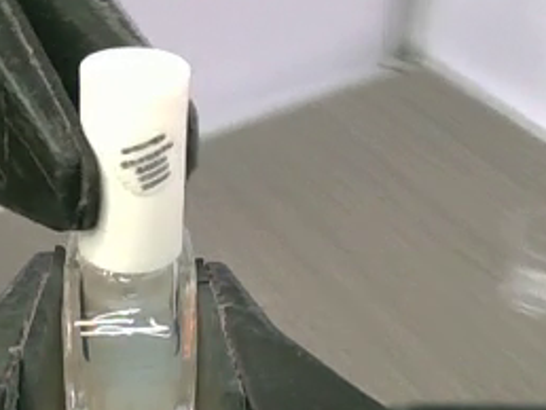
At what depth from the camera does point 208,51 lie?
932 mm

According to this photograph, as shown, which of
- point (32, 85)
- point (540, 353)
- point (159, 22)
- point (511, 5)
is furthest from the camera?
point (511, 5)

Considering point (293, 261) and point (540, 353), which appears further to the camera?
point (293, 261)

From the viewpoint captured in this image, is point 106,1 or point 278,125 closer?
point 106,1

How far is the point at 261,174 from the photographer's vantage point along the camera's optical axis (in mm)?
846

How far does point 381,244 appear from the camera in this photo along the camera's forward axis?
77.1 centimetres

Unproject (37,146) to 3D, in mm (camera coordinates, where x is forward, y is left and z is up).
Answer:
(111, 32, 8)

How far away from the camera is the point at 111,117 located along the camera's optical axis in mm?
112

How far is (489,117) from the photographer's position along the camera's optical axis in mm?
925

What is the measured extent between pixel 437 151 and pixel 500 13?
20.1 centimetres

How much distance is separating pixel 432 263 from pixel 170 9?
0.378m

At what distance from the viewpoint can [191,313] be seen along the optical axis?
0.130m

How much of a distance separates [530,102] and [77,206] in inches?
35.39

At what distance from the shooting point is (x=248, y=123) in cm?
91.4

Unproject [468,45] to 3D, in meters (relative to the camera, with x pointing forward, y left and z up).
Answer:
(1.029, -0.231, 0.192)

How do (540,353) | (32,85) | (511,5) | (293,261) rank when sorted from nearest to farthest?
(32,85) → (540,353) → (293,261) → (511,5)

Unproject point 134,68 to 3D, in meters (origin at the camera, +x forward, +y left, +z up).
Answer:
(0.113, 0.019, 0.019)

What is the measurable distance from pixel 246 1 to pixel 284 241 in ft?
0.988

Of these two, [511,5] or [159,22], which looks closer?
[159,22]

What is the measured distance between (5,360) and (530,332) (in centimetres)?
65.2

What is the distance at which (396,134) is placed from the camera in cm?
90.0

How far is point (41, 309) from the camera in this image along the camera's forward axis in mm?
108

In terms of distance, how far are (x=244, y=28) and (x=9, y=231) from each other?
1.162ft
